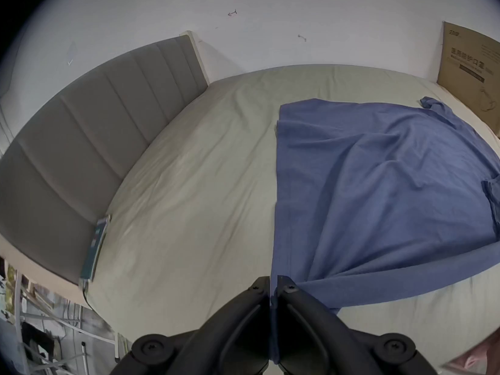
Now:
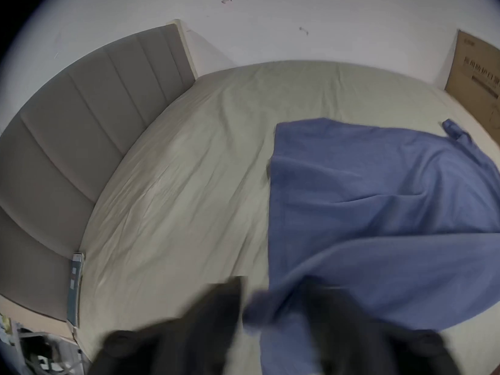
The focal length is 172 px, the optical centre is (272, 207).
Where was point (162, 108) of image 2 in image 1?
[181, 108]
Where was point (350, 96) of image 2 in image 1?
[341, 88]
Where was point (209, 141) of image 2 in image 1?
[228, 124]
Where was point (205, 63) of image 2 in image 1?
[216, 71]
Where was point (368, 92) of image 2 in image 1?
[357, 85]
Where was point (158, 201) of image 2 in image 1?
[188, 164]
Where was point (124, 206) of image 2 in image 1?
[155, 174]
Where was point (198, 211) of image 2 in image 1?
[222, 165]
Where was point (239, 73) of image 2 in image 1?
[247, 78]
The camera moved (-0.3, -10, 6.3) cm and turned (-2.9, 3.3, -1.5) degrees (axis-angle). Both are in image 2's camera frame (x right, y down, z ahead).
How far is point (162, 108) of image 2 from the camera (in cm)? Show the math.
Same point in image 1: (181, 108)
Lens distortion: too large to triangulate
Depth by eye ≈ 50.5 cm
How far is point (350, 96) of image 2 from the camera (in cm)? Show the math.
Same point in image 1: (341, 88)
Lens distortion: too large to triangulate
Depth by eye ≈ 37.0 cm
